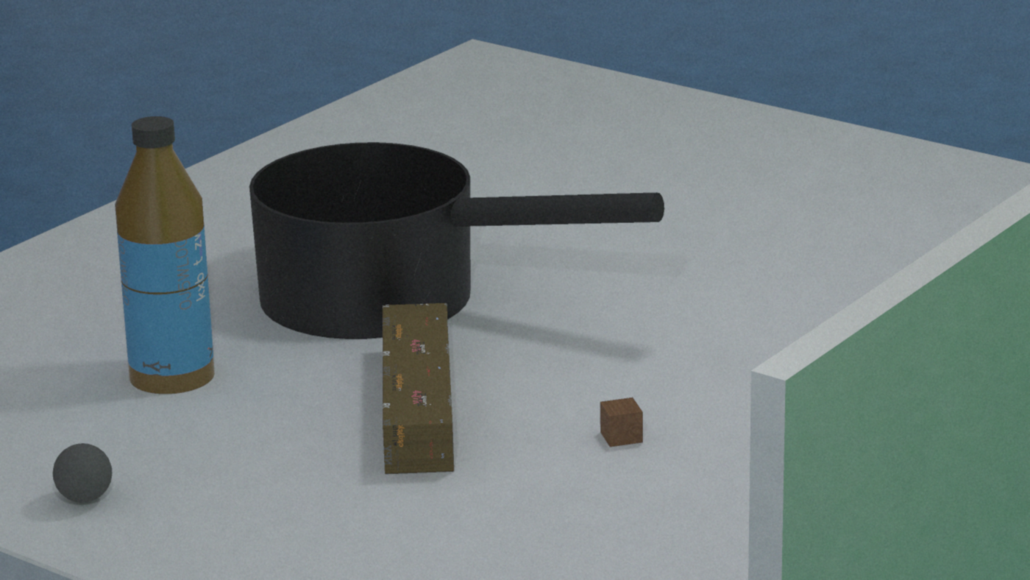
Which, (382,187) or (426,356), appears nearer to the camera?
(426,356)

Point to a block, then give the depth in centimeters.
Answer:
[621, 422], 197.6 centimeters

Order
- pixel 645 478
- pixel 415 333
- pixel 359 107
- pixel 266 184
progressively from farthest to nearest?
pixel 359 107
pixel 266 184
pixel 415 333
pixel 645 478

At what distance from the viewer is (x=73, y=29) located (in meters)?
5.487

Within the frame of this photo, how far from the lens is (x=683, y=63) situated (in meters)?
5.232

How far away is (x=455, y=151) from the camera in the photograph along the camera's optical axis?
2.507 metres

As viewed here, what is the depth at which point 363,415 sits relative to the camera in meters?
2.035

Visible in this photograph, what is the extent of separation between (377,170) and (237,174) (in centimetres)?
23.5

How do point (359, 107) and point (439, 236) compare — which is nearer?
point (439, 236)

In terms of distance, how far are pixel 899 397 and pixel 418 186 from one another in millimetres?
808

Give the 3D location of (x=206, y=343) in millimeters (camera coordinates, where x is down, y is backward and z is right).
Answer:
(39, -2077, -225)

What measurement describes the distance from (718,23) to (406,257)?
11.065ft

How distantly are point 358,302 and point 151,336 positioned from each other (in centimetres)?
16.9

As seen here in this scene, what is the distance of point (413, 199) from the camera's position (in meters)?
2.273

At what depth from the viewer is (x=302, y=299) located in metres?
2.152

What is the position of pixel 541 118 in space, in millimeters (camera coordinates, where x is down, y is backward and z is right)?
(-155, -2578, 24)

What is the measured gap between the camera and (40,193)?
185.47 inches

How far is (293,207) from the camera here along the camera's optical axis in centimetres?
225.9

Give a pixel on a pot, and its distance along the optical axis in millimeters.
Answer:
[391,255], 2128 millimeters
